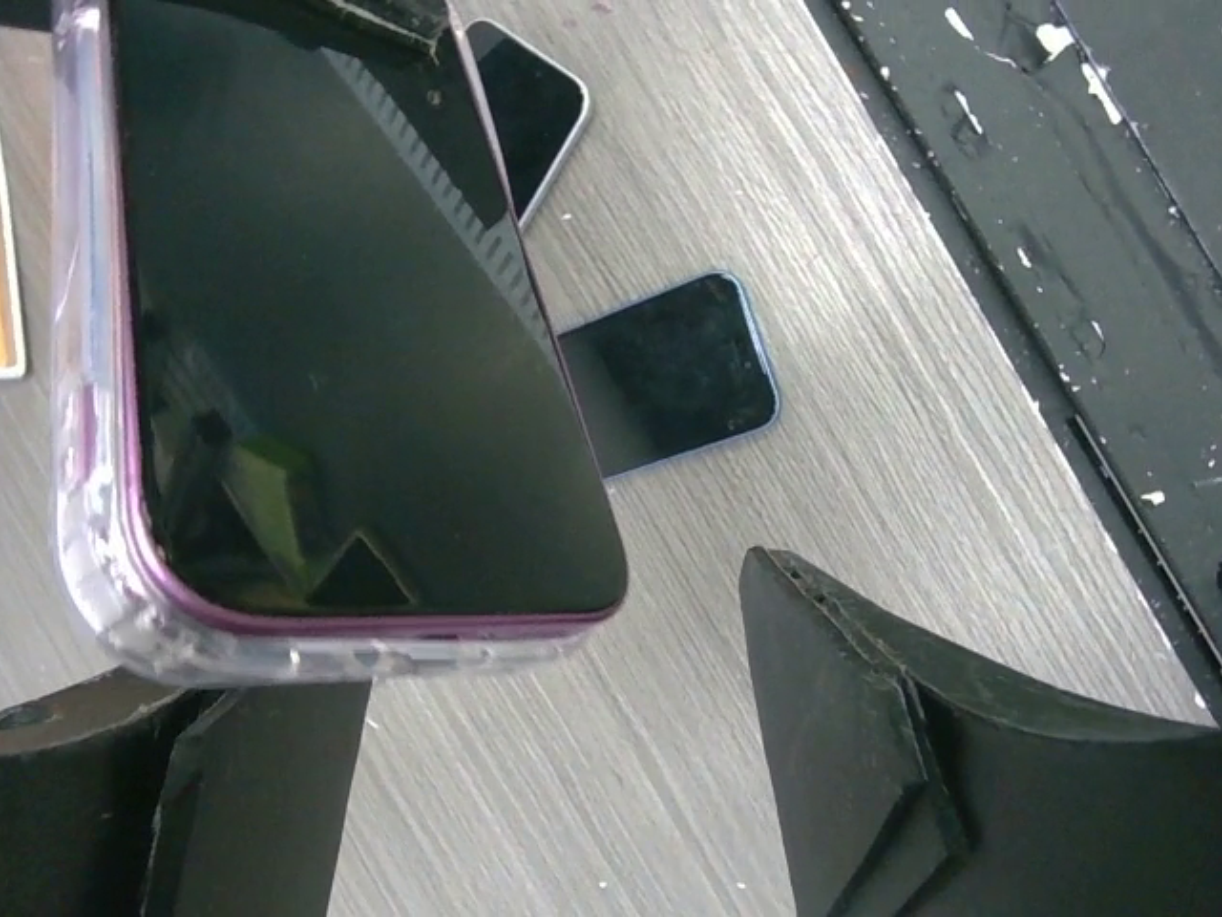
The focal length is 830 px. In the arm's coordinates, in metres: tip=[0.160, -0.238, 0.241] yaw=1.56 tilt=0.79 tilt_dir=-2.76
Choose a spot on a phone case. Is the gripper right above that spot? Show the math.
Phone case: at (182, 650)
Where the gripper would land: (759, 427)
Offset right in the image: about -0.005 m
Offset up in the image: about 0.013 m, ignoring height (the point only appears below the landing spot because of the viewpoint)
Image right, in the arm's axes = (cos(yaw), sin(yaw)) = (cos(1.56), sin(1.56)) = (0.011, 1.000)
Image up, in the arm's axes = (-sin(yaw), cos(yaw)) = (-1.000, 0.011)
Move = offset right * image right + offset up * image up = -0.005 * (0.011, 1.000) + 0.013 * (-1.000, 0.011) = (-0.013, -0.005) m
Target = tip + move = (0.160, -0.238) + (-0.013, -0.005) = (0.147, -0.243) m
Distance to move = sqrt((-0.013)^2 + (-0.005)^2) = 0.014 m
Lined up (within 0.02 m)? 0.014 < 0.02, so yes
